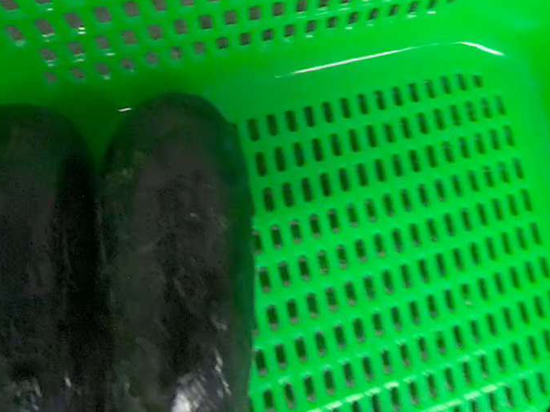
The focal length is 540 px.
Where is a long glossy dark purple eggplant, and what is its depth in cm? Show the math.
Position in the image: (172, 174)
Edge pixels: (126, 369), (249, 367)
Span in pixels = sqrt((249 - 126)^2 + (369 - 367)^2) = 123 px
Real span ≈ 3.0 cm
Distance from the camera = focal length * real span / span in pixels = 540 * 3.0 / 123 = 13.2 cm
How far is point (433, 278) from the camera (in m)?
0.188
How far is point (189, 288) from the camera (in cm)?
13.7
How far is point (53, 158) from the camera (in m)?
0.143
